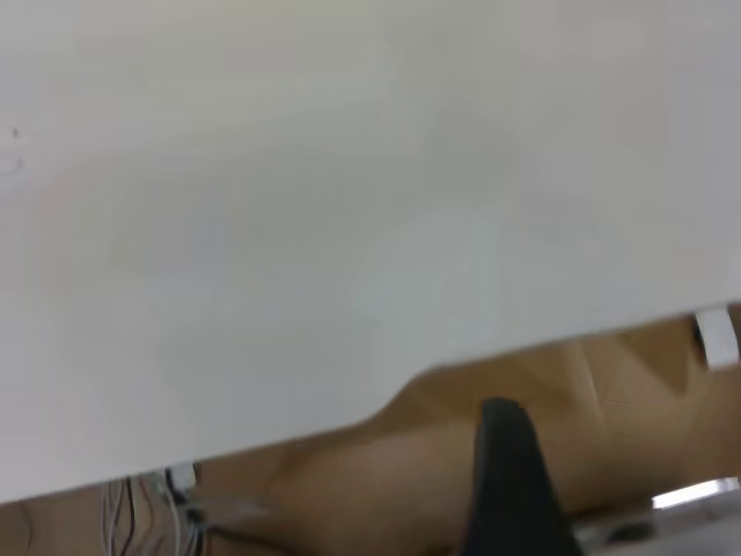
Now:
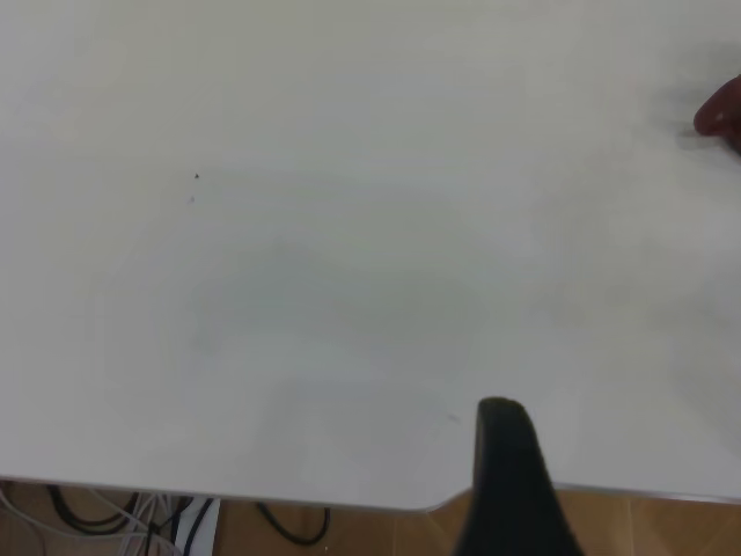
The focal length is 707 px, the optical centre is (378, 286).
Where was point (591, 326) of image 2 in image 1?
[486, 182]
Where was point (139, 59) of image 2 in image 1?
out of view
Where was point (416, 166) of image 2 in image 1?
[259, 52]
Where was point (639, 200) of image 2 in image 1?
[507, 28]
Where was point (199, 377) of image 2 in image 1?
[95, 356]
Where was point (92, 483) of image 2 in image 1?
[21, 497]
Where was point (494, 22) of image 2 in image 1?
out of view
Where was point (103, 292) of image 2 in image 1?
out of view
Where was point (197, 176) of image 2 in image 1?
[15, 132]
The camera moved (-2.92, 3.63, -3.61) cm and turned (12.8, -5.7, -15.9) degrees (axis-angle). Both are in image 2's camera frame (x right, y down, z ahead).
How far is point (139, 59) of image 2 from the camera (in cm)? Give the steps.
Same point in image 1: out of view, so can't triangulate
Depth by eye ≈ 59.2 cm
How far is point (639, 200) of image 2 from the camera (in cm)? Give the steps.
Same point in image 1: (507, 28)
Lens distortion: small
With the camera's turn undone = (507, 28) rotated by (-12.8, 5.7, 15.9) degrees = (616, 243)
Disparity in y = 243 − 200 = 43 px
Pixels from centre = 243 − 286 = -43 px
Depth = (focal length × move down − pixels from centre × move ahead) ÷ disparity = (707 × 3.63 − (-43) × (-3.61)) ÷ 43 = (2566.41 − 155.23) ÷ 43 = 2411.18 ÷ 43 = 56.1 cm
